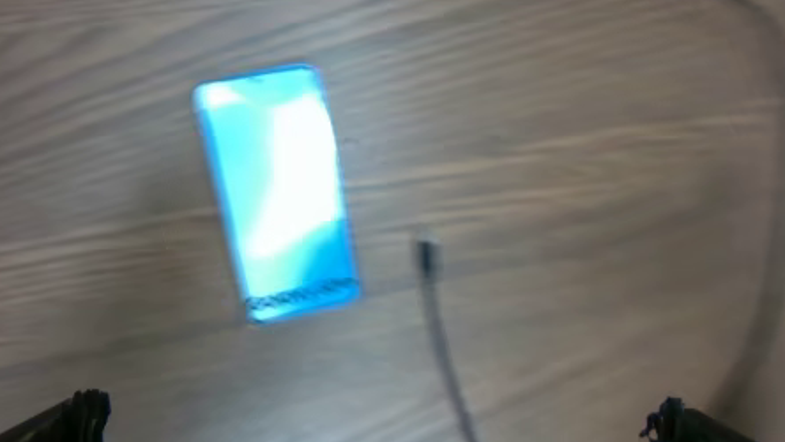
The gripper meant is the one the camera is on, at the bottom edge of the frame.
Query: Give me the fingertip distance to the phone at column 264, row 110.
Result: The fingertips are 300 mm from the phone at column 264, row 110.
